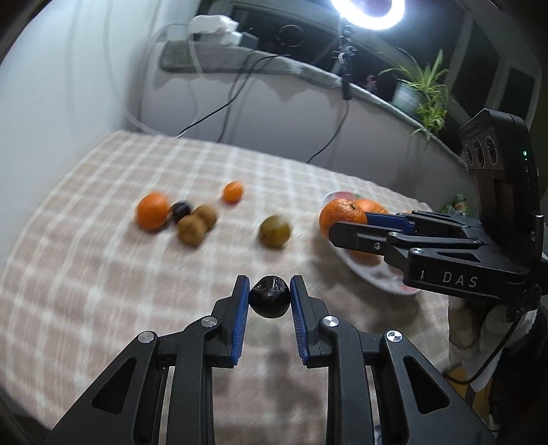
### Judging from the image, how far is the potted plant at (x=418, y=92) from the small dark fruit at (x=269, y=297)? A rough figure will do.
It comes to 29 in.

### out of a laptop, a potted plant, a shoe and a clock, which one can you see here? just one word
plant

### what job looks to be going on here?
moving fruit onto a plate

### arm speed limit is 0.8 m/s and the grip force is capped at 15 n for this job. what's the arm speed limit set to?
the arm speed limit is 0.8 m/s.

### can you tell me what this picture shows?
a table with a patterned cloth has several round fruits scattered on it and a plate on the right, with black gripper fingers in front and a black robot arm holding an orange fruit.

